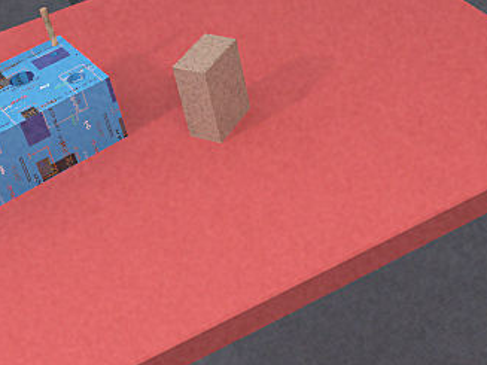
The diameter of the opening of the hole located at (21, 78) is 2.3cm.
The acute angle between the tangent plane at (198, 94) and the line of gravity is 0 deg.
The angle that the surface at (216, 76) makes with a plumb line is 0 deg.
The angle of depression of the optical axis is 41 deg.
